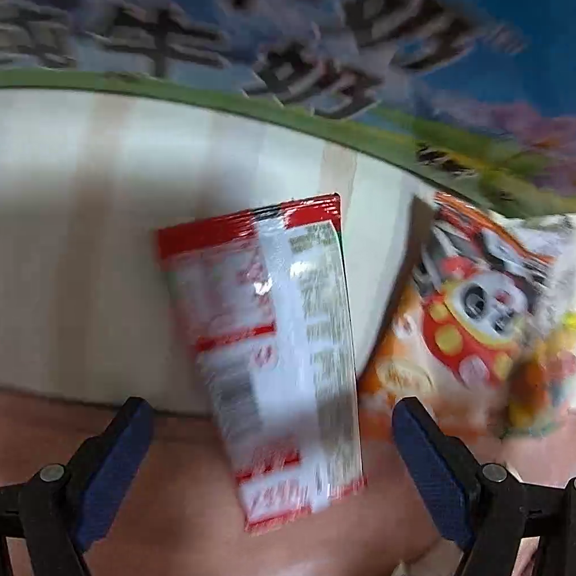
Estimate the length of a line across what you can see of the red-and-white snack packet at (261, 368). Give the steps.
Physical size ≈ 4.9 cm
Endpoints: (203, 381), (353, 349)
Size in the image = √((353 - 203)² + (381 - 349)²) = 153 px
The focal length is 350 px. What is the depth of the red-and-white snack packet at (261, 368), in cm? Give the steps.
Depth = focal length × physical size / size in the image = 350 × 4.9 / 153 = 11.2 cm
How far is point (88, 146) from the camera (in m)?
0.083
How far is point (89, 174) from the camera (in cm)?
8.4
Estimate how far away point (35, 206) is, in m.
0.081
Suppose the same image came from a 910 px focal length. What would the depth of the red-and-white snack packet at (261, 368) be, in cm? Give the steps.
Depth = focal length × physical size / size in the image = 910 × 4.9 / 153 = 29.1 cm
